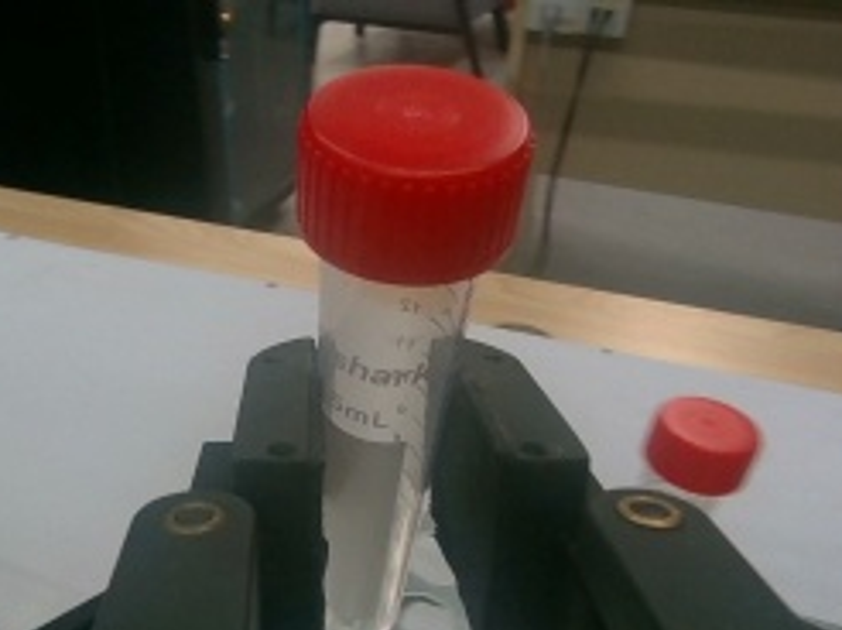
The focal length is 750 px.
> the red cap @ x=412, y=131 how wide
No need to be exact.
Around 0.02 m, I'd say.
